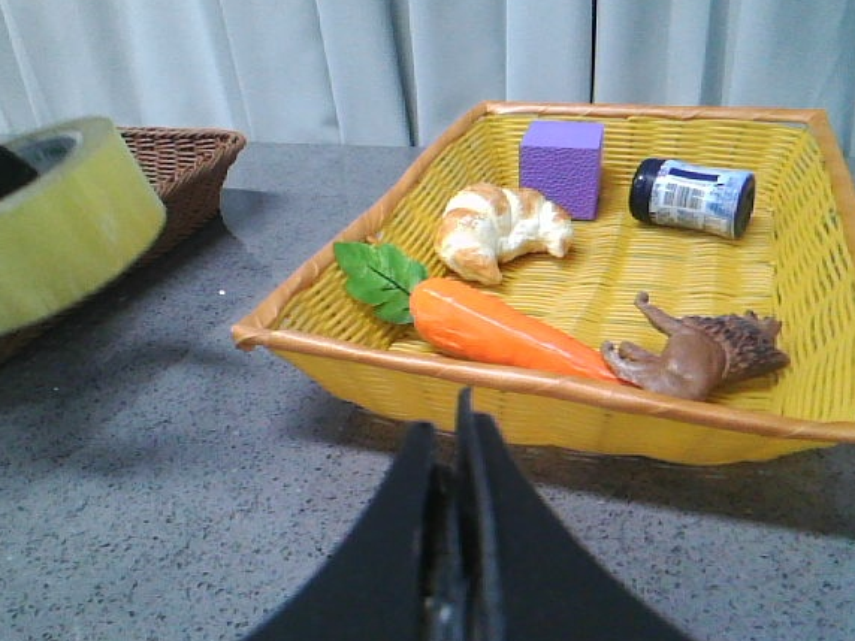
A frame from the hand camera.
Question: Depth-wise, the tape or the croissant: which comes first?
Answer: the tape

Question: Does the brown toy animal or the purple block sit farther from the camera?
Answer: the purple block

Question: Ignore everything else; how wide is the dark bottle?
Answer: 1.8 inches

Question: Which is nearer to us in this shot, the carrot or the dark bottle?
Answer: the carrot

